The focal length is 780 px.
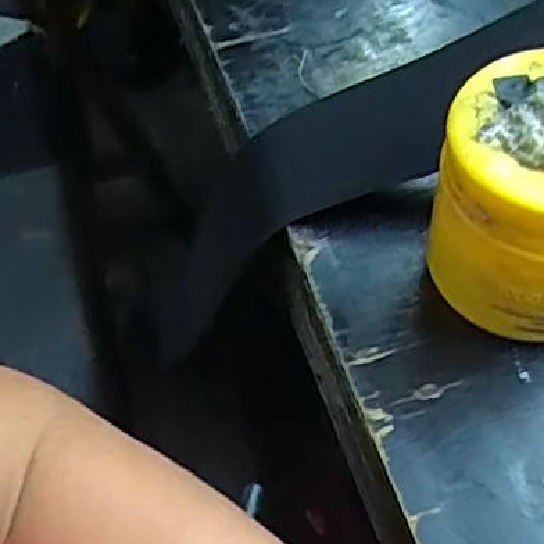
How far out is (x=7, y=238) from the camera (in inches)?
28.71

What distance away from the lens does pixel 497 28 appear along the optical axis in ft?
1.270

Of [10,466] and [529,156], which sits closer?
[10,466]

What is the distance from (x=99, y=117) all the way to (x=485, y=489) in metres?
0.871

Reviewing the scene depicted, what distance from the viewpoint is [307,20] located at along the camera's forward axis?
48.4 cm

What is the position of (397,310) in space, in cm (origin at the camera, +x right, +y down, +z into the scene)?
(6.0, 1.8, 36.8)

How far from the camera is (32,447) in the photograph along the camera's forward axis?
24.8cm

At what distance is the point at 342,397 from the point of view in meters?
0.367

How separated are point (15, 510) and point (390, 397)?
16.3 centimetres

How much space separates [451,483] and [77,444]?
0.502ft

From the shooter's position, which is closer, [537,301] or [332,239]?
[537,301]

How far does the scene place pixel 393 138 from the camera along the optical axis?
17.84 inches

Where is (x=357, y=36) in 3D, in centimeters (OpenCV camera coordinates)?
(5.2, -14.1, 47.8)

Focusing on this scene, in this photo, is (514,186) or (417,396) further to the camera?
(417,396)

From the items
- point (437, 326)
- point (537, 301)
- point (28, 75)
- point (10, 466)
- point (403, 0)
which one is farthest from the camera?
point (28, 75)

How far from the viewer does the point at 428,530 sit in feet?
1.006

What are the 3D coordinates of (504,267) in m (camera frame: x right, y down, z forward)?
(0.093, -0.002, 0.309)

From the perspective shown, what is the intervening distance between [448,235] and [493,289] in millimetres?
29

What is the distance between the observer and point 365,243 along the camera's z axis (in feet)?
1.283

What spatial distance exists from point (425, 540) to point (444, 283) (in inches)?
4.39

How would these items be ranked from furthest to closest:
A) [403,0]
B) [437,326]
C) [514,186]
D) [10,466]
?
[403,0] > [437,326] > [514,186] > [10,466]

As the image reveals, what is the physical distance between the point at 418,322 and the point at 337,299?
0.040 metres

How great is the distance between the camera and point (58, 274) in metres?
0.734
